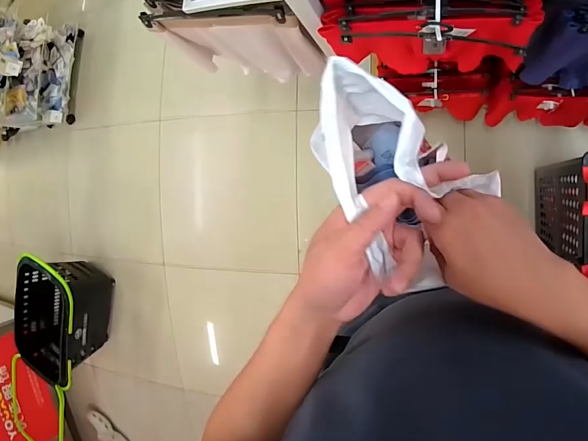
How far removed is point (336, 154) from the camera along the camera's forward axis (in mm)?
309

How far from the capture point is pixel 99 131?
167.9 cm

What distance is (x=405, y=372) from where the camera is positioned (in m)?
0.28

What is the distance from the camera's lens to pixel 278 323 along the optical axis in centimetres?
33.8

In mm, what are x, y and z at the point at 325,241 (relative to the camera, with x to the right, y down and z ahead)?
(23, 16, 301)

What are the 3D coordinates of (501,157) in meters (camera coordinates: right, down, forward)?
(0.691, -0.207, 1.223)

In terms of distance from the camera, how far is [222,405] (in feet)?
1.19

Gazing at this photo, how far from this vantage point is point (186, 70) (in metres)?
1.54

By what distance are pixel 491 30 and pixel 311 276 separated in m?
0.49

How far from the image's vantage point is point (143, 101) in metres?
1.60

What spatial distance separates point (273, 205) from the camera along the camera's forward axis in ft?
4.86

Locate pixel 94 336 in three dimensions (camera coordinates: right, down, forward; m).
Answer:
(-0.918, 0.524, 1.622)

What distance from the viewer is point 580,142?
1.08m
